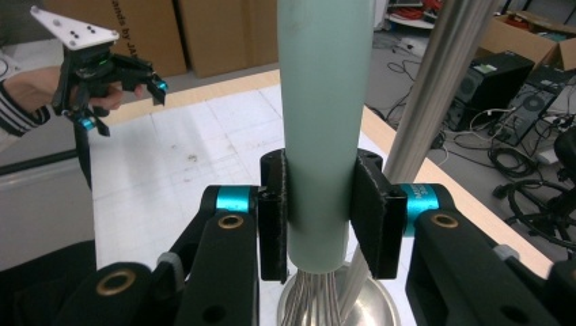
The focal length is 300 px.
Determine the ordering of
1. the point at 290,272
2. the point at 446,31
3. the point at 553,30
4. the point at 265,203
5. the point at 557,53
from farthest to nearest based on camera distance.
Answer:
the point at 553,30
the point at 557,53
the point at 290,272
the point at 446,31
the point at 265,203

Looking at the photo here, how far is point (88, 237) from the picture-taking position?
1126 mm

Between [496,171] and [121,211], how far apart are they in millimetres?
1696

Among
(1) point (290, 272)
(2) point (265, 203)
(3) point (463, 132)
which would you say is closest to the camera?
(2) point (265, 203)

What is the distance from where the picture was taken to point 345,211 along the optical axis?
0.340 feet

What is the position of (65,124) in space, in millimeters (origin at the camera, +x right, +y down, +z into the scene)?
(-1208, -208, 1595)

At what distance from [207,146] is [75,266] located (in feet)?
1.250

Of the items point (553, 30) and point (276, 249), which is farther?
point (553, 30)

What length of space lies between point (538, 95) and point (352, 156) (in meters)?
1.808

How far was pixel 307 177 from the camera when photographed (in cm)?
9.1

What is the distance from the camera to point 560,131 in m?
1.671

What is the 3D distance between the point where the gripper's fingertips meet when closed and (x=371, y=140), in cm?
52.1

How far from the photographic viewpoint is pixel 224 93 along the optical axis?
2.404ft

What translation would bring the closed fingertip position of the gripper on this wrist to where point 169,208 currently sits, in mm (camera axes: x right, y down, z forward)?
(-197, 66, 355)

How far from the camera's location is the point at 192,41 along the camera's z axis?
183.0 cm

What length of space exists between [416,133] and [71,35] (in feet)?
1.415

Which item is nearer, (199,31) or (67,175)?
(67,175)

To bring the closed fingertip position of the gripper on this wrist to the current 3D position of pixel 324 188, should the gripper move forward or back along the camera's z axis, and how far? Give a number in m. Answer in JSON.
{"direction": "back", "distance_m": 0.020}

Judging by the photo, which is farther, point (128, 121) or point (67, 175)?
point (67, 175)

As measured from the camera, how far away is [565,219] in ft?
3.878

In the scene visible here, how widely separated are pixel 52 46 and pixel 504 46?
3.272 metres

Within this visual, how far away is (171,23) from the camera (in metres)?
1.823

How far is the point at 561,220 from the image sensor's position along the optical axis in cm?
118.5

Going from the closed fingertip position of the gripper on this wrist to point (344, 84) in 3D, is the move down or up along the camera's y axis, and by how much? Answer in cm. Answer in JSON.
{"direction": "up", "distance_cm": 2.7}

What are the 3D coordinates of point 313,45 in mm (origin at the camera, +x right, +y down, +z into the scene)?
(6, -29, 73)

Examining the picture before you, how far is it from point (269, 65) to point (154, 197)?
1907 millimetres

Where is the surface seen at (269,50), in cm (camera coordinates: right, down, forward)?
(-13.1, -81.3, 214.8)
